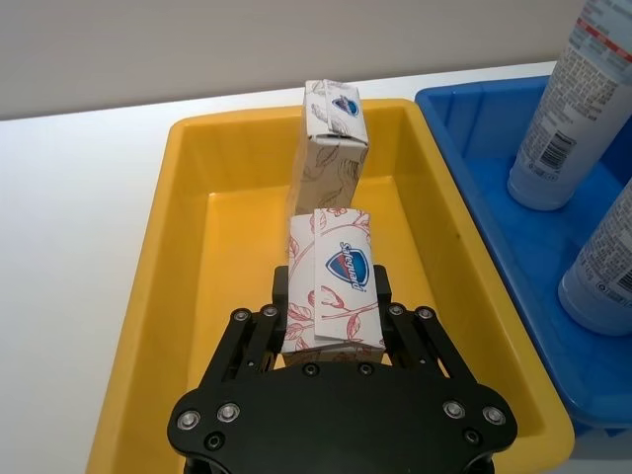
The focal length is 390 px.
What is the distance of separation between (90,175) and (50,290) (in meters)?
0.119

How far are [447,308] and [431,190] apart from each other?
0.072 m

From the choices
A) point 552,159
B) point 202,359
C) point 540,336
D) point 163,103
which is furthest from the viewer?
point 163,103

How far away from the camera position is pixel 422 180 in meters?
0.255

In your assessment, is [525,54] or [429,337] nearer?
[429,337]

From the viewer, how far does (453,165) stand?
9.31 inches

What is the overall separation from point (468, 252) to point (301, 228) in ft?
0.289

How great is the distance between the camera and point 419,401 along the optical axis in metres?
0.105

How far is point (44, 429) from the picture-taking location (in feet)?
0.711

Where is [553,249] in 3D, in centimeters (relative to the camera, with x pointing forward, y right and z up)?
(27.2, 16.9, -0.8)

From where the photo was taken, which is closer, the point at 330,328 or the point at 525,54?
the point at 330,328

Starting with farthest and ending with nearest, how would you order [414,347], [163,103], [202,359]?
1. [163,103]
2. [202,359]
3. [414,347]

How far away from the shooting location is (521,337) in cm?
16.1

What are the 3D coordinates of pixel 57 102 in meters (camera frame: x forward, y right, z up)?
(0.371, -0.249, 0.131)

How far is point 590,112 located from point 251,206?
0.233m

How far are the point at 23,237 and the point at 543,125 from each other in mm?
390

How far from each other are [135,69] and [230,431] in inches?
14.23

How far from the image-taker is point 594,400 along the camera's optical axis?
14.5 centimetres

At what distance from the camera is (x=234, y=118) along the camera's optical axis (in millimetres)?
279

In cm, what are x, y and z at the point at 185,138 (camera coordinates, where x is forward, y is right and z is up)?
(27.1, -9.1, 6.9)

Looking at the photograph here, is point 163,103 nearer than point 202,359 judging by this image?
No

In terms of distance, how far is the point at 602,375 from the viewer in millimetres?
218

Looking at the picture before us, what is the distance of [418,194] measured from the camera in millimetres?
264
